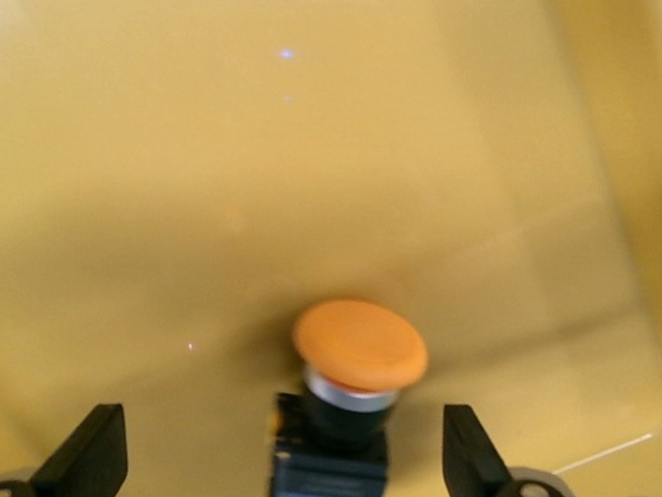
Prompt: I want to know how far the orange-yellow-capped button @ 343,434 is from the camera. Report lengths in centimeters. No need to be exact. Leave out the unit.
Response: 16

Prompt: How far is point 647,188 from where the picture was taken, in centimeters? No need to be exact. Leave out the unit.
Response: 16

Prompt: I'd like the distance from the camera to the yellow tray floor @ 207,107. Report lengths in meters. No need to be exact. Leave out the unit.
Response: 0.15

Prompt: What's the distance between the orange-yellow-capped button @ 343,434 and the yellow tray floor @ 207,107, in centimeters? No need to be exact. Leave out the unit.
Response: 10

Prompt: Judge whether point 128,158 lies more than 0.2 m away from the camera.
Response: No

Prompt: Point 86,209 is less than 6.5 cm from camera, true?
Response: No

